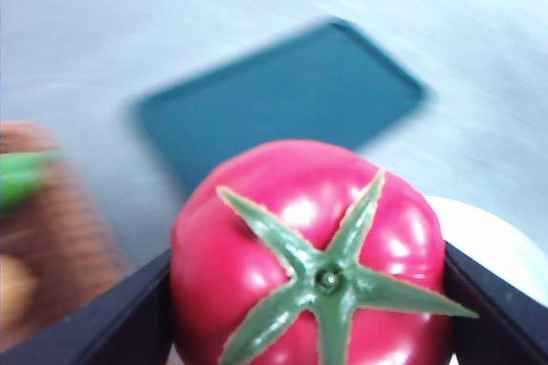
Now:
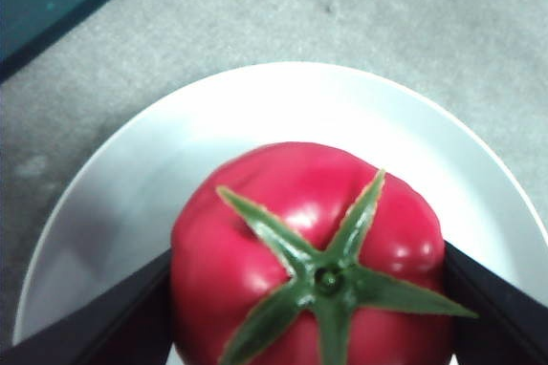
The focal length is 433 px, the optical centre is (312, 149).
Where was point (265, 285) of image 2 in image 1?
moved
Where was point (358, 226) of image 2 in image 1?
moved
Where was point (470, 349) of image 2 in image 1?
on the gripper
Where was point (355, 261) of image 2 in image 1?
moved
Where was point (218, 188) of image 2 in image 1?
moved
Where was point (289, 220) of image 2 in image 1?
moved
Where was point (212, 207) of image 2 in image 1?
moved
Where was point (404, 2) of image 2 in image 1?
[496, 174]
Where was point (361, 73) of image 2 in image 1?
[469, 209]
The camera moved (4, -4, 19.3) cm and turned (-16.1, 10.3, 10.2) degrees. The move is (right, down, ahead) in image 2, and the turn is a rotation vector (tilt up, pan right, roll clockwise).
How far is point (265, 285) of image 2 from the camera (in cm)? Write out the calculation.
In image 1: it moved, so can't triangulate
Depth ≈ 8.6 cm
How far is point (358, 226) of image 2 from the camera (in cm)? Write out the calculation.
In image 1: it moved, so can't triangulate
Depth ≈ 9.5 cm
